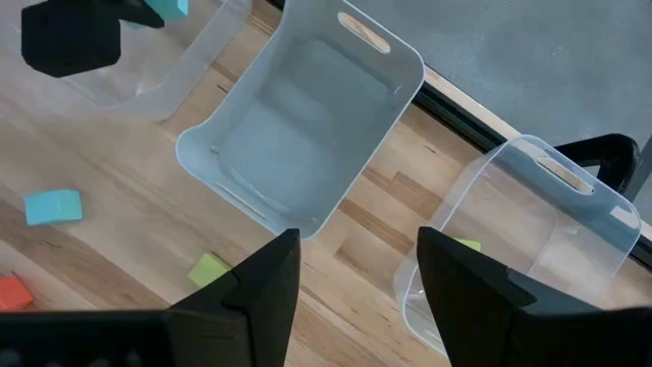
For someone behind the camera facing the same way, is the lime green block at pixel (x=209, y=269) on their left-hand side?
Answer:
yes
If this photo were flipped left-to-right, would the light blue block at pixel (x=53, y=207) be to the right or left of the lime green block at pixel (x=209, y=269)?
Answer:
right
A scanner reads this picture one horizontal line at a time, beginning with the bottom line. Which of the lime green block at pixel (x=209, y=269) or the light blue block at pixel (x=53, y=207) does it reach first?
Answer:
the lime green block
